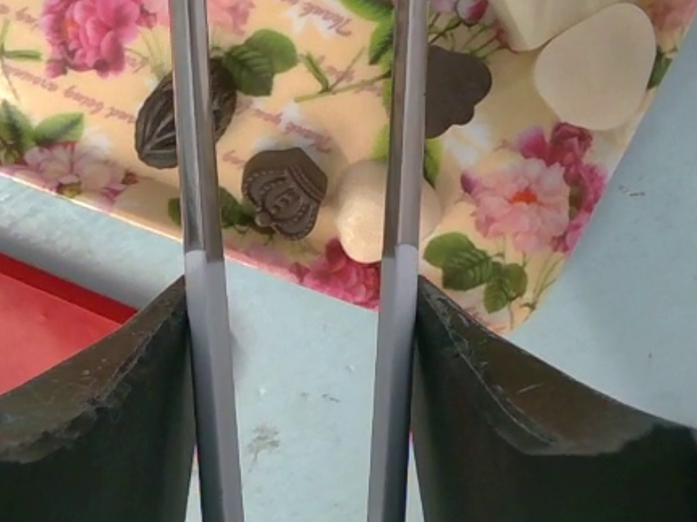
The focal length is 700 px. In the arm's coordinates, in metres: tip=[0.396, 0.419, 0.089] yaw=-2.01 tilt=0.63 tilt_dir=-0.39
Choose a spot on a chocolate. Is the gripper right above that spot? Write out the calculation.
Chocolate: pixel (285, 178)
Spot straight below the gripper: (311, 207)
Offset right in the image ≈ -0.007 m
Offset up in the image ≈ 0.009 m
Image right, in the arm's axes = (cos(yaw), sin(yaw)) = (cos(-2.01), sin(-2.01)) = (-0.425, -0.905)
Image up, in the arm's axes = (-sin(yaw), cos(yaw)) = (0.905, -0.425)
Move = offset right × image right + offset up × image up = -0.007 × (-0.425, -0.905) + 0.009 × (0.905, -0.425) = (0.011, 0.003) m
Goal = tip + move = (0.396, 0.419) + (0.011, 0.003) = (0.407, 0.422) m
Distance to move = √(0.011² + 0.003²) = 0.011 m
Lined up (within 0.02 m)? 0.011 < 0.02, so yes
